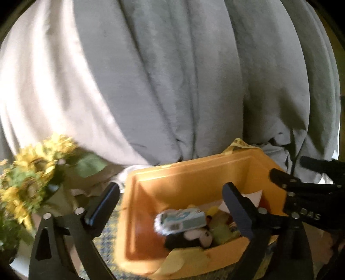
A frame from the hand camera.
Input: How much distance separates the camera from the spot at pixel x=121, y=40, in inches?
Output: 6.7
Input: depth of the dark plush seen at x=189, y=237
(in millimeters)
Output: 165
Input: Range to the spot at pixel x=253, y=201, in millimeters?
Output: 219
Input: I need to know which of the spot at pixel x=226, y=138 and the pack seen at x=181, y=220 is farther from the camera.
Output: spot at pixel x=226, y=138
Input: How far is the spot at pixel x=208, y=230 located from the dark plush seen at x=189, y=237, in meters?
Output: 0.041
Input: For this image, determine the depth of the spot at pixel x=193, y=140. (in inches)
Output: 12.6
